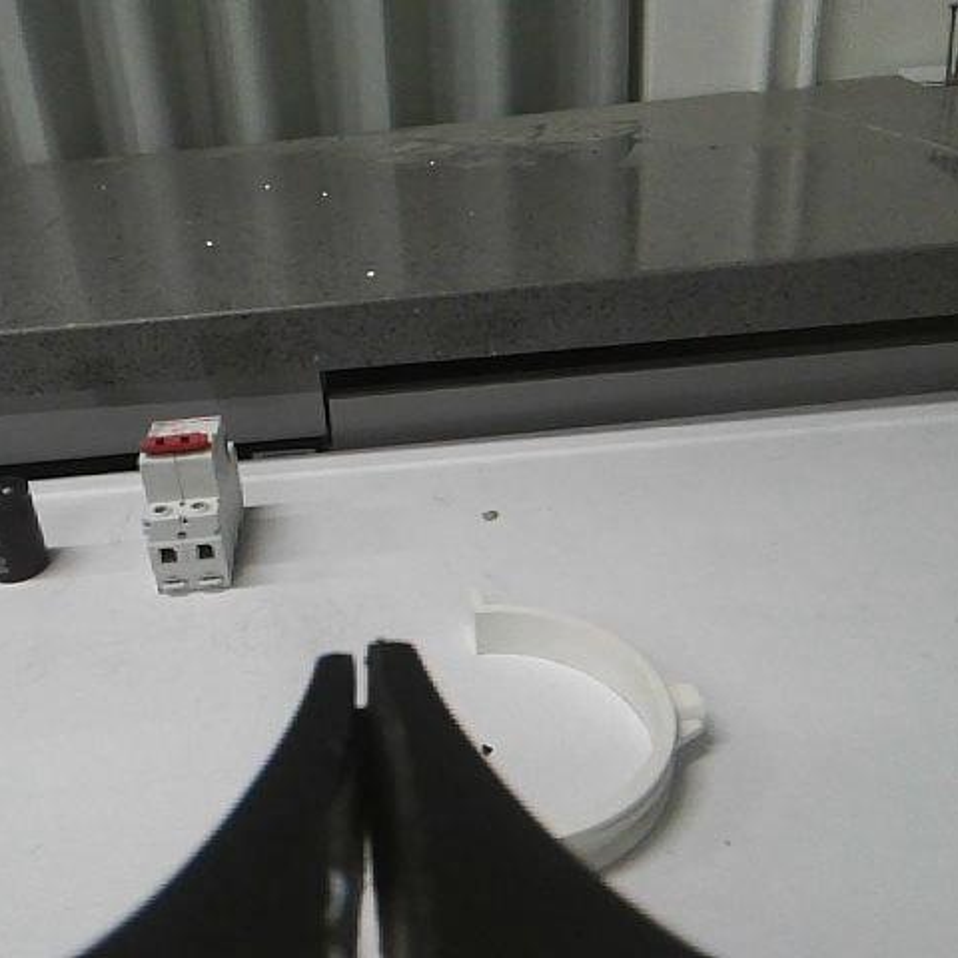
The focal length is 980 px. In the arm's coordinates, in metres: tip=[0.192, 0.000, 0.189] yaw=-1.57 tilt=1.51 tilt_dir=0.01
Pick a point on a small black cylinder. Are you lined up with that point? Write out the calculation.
Small black cylinder: pixel (6, 523)
Spot straight below the gripper: below the picture
Error right in the picture ≈ -0.190 m
Error up in the picture ≈ 0.329 m
Picture right, in the arm's axes = (cos(yaw), sin(yaw)) = (cos(-1.57), sin(-1.57)) = (0.001, -1.000)
Picture up, in the arm's axes = (-sin(yaw), cos(yaw)) = (1.000, 0.001)
Move = error right × picture right + error up × picture up = -0.190 × (0.001, -1.000) + 0.329 × (1.000, 0.001) = (0.329, 0.190) m
Goal = tip + move = (0.192, 0.000) + (0.329, 0.190) = (0.521, 0.190) m
Distance to move = √(0.329² + 0.190²) = 0.380 m
Lined up (within 0.02 m)? 0.380 ≥ 0.02, so no
